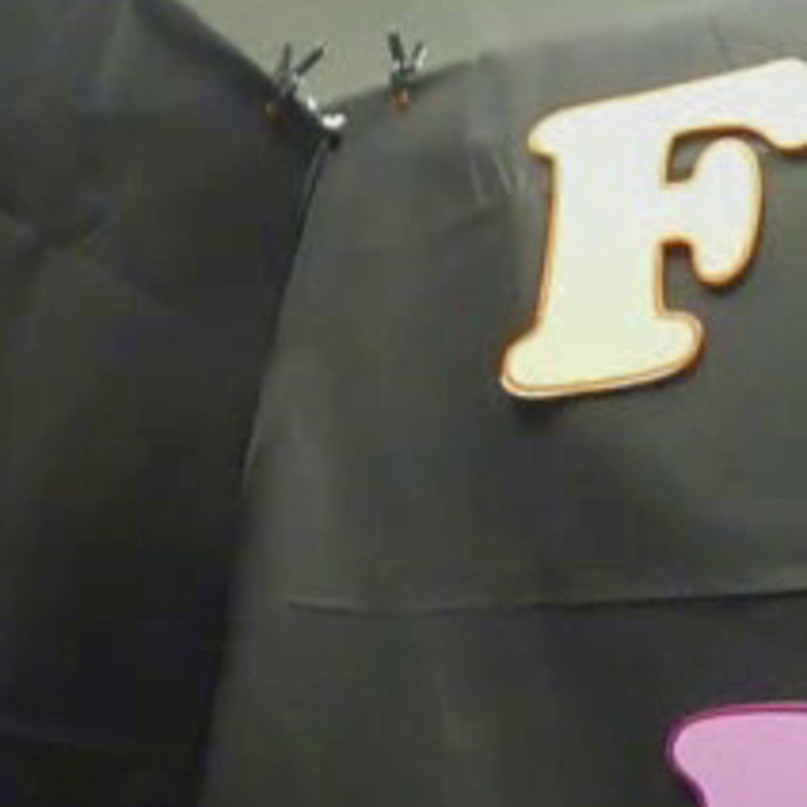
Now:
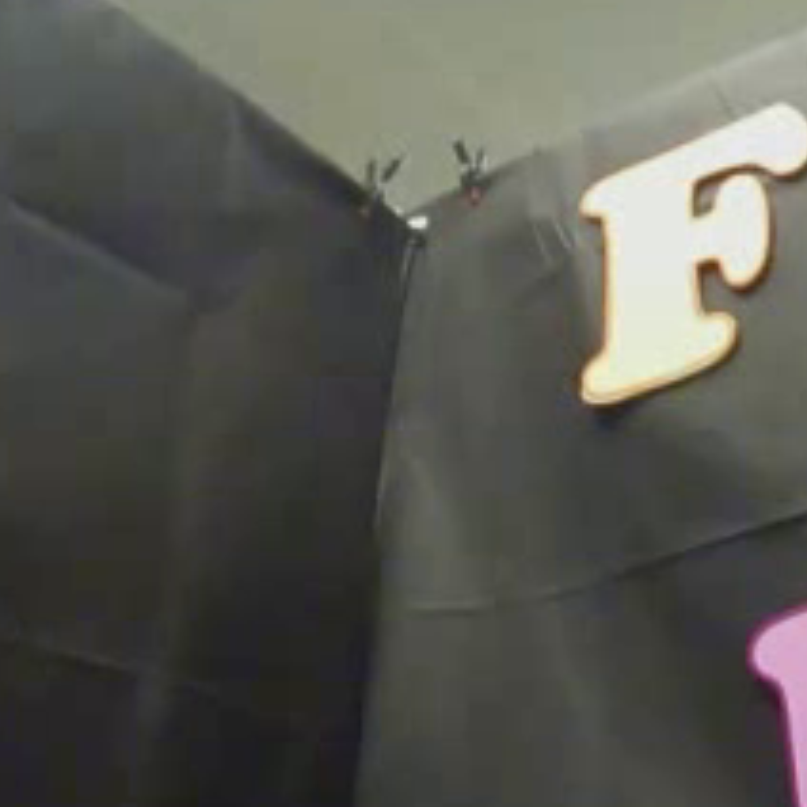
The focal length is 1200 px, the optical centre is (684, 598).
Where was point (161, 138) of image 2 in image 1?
[27, 25]
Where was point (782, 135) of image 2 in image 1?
[792, 98]
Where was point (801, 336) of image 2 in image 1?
[781, 364]
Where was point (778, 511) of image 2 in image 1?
[726, 582]
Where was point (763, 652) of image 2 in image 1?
[686, 748]
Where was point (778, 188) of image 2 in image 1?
[777, 165]
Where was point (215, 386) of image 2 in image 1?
[59, 344]
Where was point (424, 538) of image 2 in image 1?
[294, 527]
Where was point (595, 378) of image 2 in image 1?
[522, 364]
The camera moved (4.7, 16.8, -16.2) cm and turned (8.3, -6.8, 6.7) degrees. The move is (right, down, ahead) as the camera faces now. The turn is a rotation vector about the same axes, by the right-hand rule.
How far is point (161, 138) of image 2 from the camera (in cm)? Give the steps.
Same point in image 1: (27, 25)
Lens distortion: too large to triangulate
Depth ≈ 95.5 cm
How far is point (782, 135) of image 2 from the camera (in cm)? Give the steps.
Same point in image 1: (792, 98)
Lens distortion: too large to triangulate
Depth ≈ 105.1 cm
